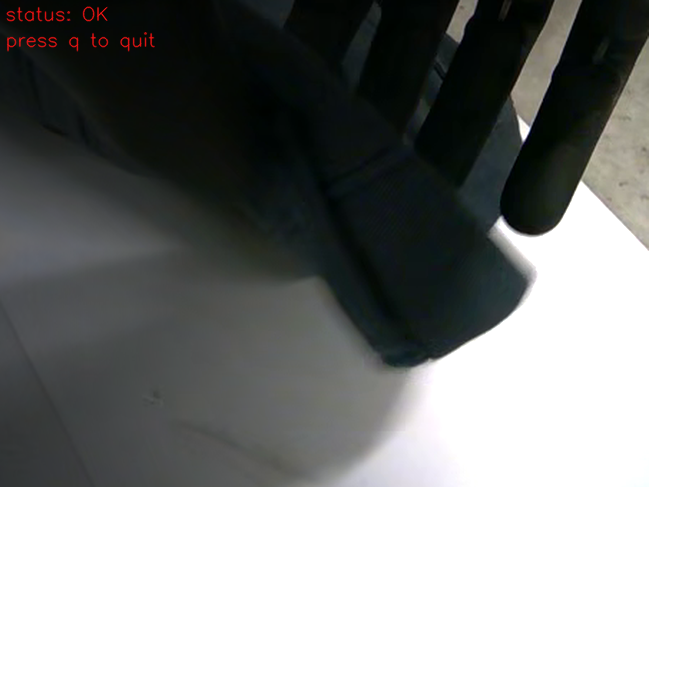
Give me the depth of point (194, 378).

About 0.151 m from the camera.

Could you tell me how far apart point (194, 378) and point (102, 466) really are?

Close to 0.031 m.

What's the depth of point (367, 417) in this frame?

Somewhere near 0.173 m.

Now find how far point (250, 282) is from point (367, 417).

Roughly 0.055 m in a straight line.

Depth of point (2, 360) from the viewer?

0.131 m.

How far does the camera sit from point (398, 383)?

Approximately 0.190 m.

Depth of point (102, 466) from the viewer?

Its depth is about 0.126 m.

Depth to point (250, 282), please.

I'd say 0.179 m.

